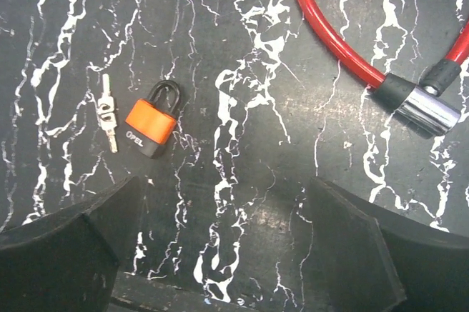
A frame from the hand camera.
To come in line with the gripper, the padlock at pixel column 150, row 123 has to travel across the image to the right.
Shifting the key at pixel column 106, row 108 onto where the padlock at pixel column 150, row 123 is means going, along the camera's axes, 2 inches right, 1 inch down and 1 inch back.
